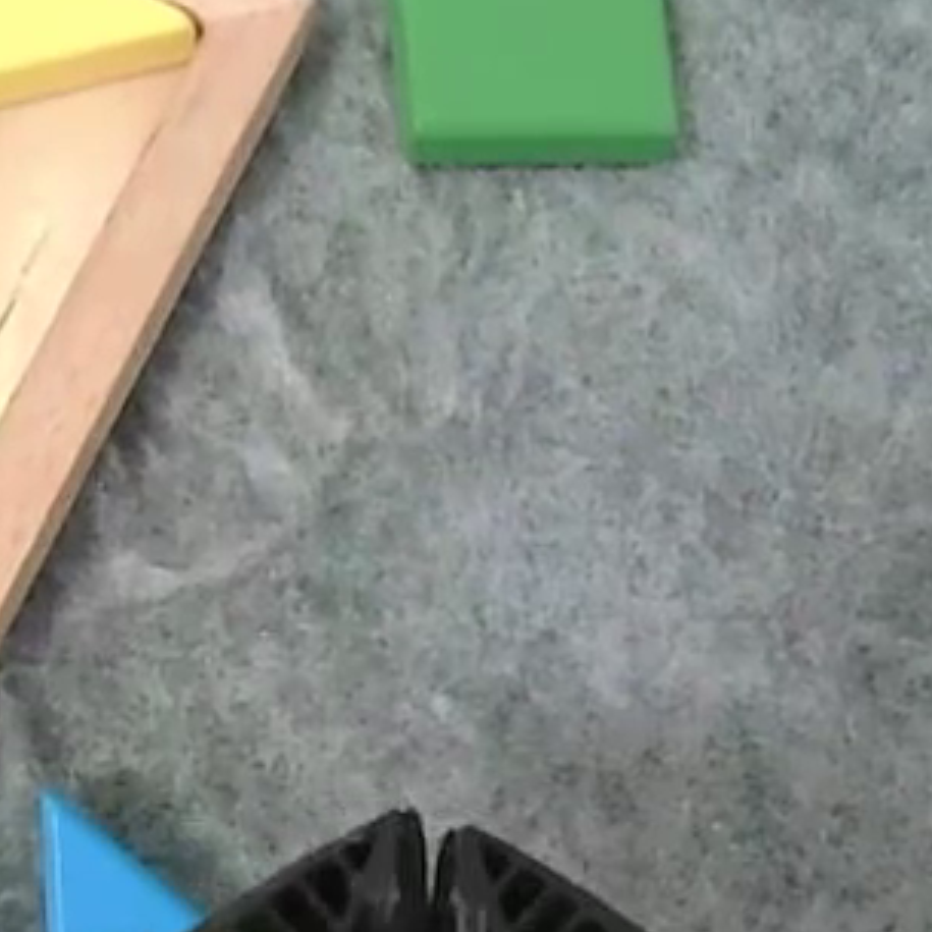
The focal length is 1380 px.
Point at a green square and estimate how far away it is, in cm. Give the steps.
Location: (530, 16)
Endpoints: (392, 36), (667, 36)
Size in pixels = 667 - 392 = 275 px
Actual size ≈ 3.6 cm
Depth = focal length × actual size / size in pixels = 1380 × 3.6 / 275 = 18.1 cm
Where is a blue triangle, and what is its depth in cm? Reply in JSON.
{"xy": [114, 915], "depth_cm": 15.4}
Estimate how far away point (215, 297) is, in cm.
17.4
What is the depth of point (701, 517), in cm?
18.3
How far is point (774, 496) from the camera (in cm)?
18.6
